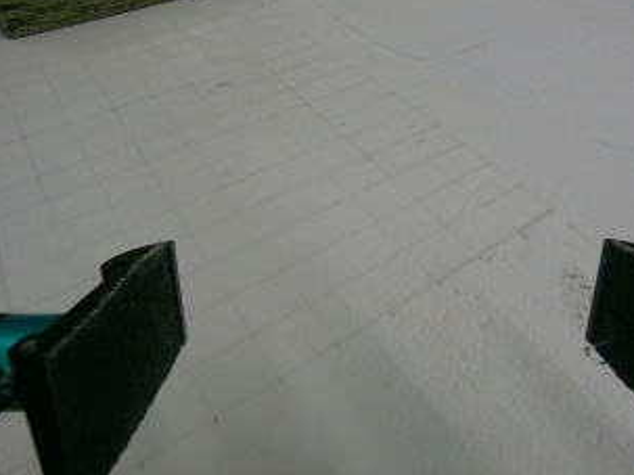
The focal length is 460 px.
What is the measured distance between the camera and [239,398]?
14.8 cm

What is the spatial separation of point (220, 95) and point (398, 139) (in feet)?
0.363

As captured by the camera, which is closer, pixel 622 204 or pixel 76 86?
pixel 622 204

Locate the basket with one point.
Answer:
(61, 9)

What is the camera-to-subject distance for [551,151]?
22.8 cm

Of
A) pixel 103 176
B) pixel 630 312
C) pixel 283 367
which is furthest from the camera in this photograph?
pixel 103 176

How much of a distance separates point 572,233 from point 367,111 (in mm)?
125

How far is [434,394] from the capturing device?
0.146 metres

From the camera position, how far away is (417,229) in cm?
19.5

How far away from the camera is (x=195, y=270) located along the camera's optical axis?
184 millimetres

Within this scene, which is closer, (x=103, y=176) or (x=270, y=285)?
(x=270, y=285)

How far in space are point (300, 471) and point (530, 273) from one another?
11.4 cm

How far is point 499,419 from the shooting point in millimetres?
140

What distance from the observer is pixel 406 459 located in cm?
13.4

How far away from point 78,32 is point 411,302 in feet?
1.041

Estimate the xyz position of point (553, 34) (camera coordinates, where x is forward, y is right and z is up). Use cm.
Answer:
(31.6, 16.9, 14.5)

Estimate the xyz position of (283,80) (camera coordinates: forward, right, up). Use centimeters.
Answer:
(28.2, -2.0, 9.7)

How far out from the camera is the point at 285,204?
0.683ft
